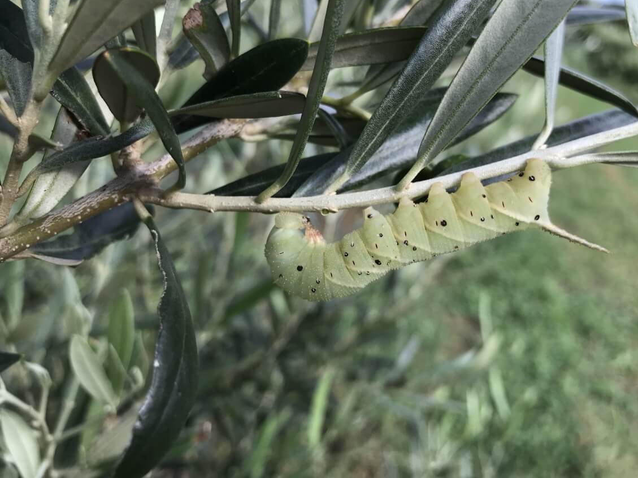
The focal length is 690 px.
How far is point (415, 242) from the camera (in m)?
0.187
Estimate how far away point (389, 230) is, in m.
0.189
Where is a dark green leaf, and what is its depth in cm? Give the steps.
Position in the image: (400, 144)
Endpoints: (294, 194), (513, 94)
Size in pixels = sqrt((513 - 294)^2 + (194 - 94)^2) = 241 px
Actual size: about 6.0 cm
Distance from the camera = focal length * actual size / size in pixels = 690 * 6.0 / 241 = 17.2 cm
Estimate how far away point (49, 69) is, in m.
0.121
